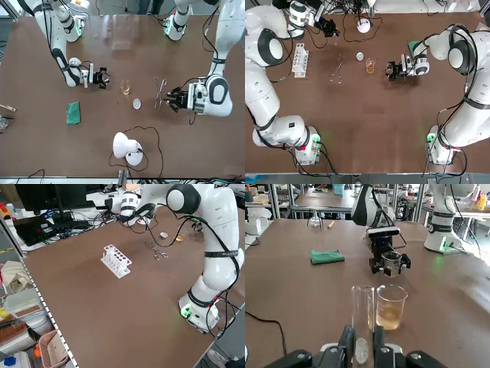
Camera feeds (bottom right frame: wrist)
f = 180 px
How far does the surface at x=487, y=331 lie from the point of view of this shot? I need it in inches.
19.3 in

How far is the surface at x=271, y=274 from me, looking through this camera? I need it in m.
0.701 m

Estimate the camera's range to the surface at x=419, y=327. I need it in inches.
19.5 in

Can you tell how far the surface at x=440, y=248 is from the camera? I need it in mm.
990 mm

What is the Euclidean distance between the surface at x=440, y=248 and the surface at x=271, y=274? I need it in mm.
829 mm

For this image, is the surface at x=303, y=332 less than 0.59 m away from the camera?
yep

